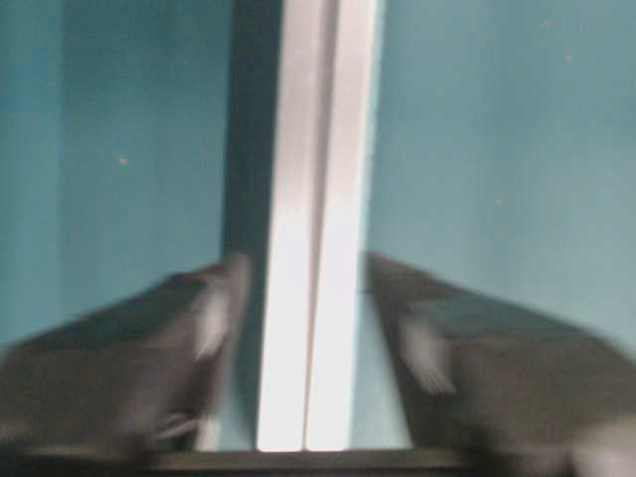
the spot at pixel (402, 217) depth estimate: 25.9 cm
the spot at pixel (408, 247) → the spot at pixel (32, 271) length: 15.6 cm
the spot at pixel (32, 271) camera distance: 26.0 cm
est. distance the spot at pixel (566, 215) to the spot at pixel (539, 20): 7.9 cm
camera range to the spot at pixel (566, 215): 25.9 cm
